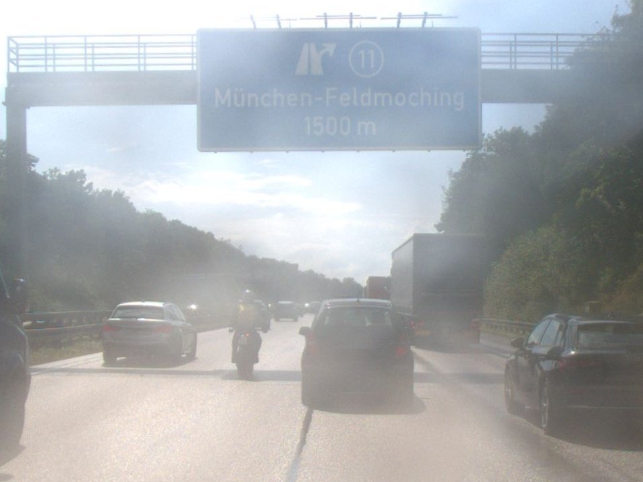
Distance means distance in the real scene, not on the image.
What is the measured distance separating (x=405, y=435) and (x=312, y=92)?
1926 cm

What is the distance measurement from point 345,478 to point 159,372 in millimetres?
14612

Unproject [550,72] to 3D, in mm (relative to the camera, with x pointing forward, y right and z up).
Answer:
(30805, 6496, 4541)

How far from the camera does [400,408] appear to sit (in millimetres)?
16146

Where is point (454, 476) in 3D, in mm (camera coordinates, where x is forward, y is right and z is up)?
(9679, 1195, -2027)

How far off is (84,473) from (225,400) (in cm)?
733

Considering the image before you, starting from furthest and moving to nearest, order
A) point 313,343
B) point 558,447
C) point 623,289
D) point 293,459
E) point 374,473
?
point 623,289, point 313,343, point 558,447, point 293,459, point 374,473

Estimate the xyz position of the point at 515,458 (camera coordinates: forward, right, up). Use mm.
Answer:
(11017, 1988, -2133)

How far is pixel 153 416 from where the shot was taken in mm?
14903

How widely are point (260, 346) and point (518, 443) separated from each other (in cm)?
1102

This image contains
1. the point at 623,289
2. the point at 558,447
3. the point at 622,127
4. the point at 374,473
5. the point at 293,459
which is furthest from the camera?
the point at 623,289

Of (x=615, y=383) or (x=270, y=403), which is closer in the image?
(x=615, y=383)

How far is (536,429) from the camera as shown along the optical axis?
13.3 metres

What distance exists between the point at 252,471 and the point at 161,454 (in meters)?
1.39

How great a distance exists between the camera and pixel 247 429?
1331 centimetres

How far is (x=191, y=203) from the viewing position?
3115 cm

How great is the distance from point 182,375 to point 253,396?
5.10m

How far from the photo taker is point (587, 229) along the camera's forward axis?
61768 millimetres

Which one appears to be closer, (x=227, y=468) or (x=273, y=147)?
(x=227, y=468)

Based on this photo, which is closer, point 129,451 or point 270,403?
point 129,451

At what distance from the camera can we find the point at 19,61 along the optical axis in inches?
1238

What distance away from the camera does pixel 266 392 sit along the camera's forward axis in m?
18.9

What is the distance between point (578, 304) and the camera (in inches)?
2261
